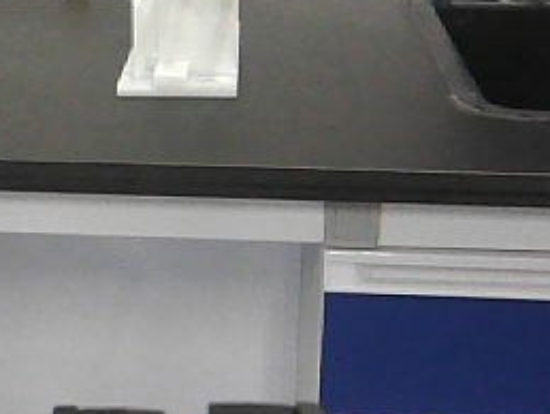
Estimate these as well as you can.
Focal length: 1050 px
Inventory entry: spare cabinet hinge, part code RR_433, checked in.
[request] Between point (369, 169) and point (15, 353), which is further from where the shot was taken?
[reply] point (15, 353)
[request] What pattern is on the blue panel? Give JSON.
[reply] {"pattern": "none, plain"}
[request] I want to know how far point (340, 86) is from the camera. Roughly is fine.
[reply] 35 inches
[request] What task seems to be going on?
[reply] Unclear, perhaps approaching a countertop
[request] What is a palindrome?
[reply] A palindrome is a word or phrase that reads the same forwards and backwards.
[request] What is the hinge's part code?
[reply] The hinge's part code is RR_433.
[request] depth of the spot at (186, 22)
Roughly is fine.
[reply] 34 inches
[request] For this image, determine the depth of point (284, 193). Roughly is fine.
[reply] 28 inches
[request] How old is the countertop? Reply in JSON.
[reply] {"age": null, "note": "can't tell from the photo"}
